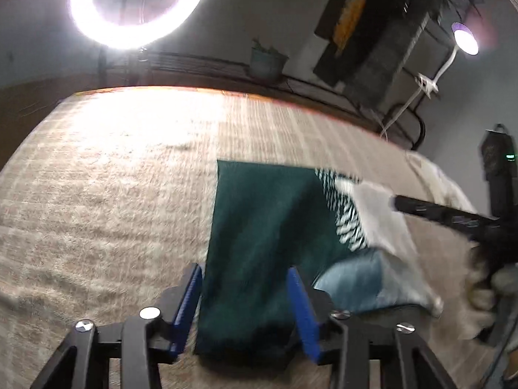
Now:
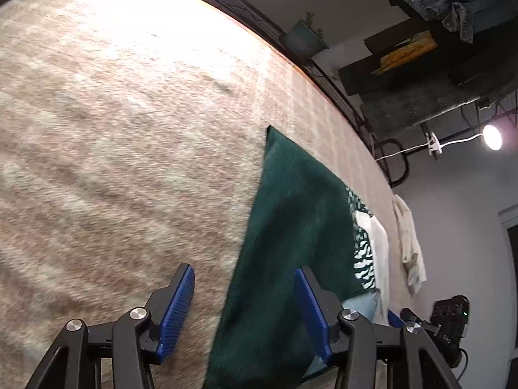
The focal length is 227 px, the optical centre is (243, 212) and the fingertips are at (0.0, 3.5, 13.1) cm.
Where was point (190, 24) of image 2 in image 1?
[150, 113]
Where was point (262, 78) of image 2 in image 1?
[215, 124]
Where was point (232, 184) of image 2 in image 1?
[199, 206]
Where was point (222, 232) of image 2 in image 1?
[195, 237]
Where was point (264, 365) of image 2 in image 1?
[246, 328]
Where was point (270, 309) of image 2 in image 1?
[242, 282]
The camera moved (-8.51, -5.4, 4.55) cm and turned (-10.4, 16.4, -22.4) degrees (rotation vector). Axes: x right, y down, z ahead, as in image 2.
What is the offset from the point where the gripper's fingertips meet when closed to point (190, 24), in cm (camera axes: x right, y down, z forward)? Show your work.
Match in image 1: (150, 113)
Lens distortion: large, but it mostly cancels out here
Corrected for the turn = (150, 113) rotated by (10.4, -16.4, 22.4) degrees = (116, -16)
Shift in x = 116 − 190 = -74 px
Pixels from centre = 116 − 243 = -127 px
Depth = (focal length × move right − pixels from centre × move ahead) / shift = (227 × (-8.51) − (-127) × 4.55) / (-74) = (-1931.77 − (-577.85)) / (-74) = -1353.92 / (-74) = 18.3 cm
Right of the camera ≈ -5.9 cm
Down from the camera ≈ -20.8 cm
From the fingertips = (right, down, depth) − fingertips = (-5.9, -20.8, 18.3) − (0.0, 3.5, 13.1) = (-5.9, -24.3, 5.2) cm
Would the fingertips close on that exact spot? no
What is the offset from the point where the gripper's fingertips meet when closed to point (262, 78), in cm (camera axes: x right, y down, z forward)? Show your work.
Match in image 1: (215, 124)
Lens distortion: large, but it mostly cancels out here
Corrected for the turn = (215, 124) rotated by (10.4, -16.4, 22.4) degrees = (192, 47)
Shift in x = 192 − 262 = -70 px
Pixels from centre = 192 − 243 = -51 px
Depth = (focal length × move right − pixels from centre × move ahead) / shift = (227 × (-8.51) − (-51) × 4.55) / (-70) = (-1931.77 − (-232.05)) / (-70) = -1699.72 / (-70) = 24.3 cm
Right of the camera ≈ 2.3 cm
Down from the camera ≈ -16.3 cm
From the fingertips = (right, down, depth) − fingertips = (2.3, -16.3, 24.3) − (0.0, 3.5, 13.1) = (2.3, -19.8, 11.2) cm
Would the fingertips close on that exact spot? no
